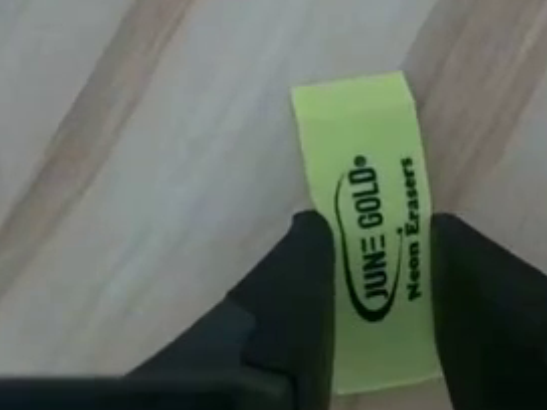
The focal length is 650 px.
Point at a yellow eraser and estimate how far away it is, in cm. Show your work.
Pixel: (356, 117)
Edge pixels: (351, 79), (395, 385)
Span in pixels = sqrt((395 - 351)^2 + (385 - 79)^2) = 309 px
Real span ≈ 4.7 cm
Distance = focal length * real span / span in pixels = 650 * 4.7 / 309 = 9.9 cm
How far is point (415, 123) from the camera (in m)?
0.101
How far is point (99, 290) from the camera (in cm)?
10.1
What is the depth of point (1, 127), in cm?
10.5
